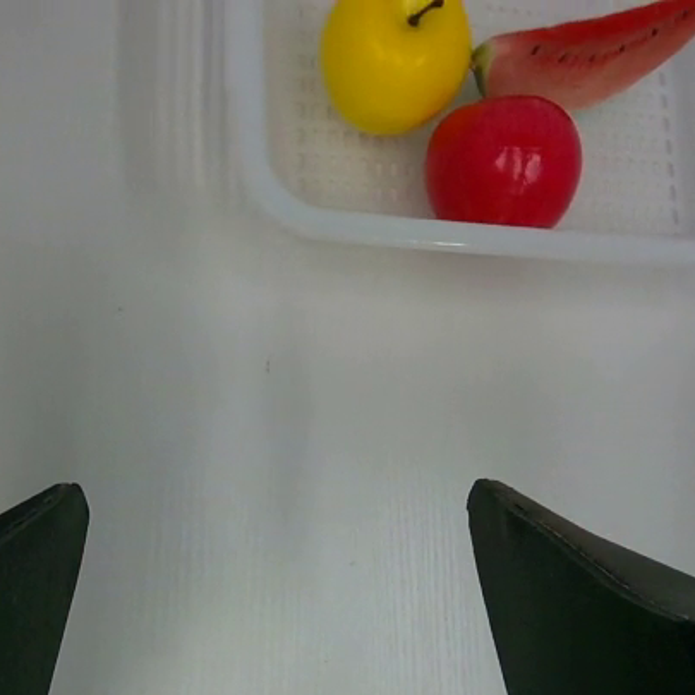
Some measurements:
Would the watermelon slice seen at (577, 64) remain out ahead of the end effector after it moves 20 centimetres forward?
yes
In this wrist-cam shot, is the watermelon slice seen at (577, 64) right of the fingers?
yes
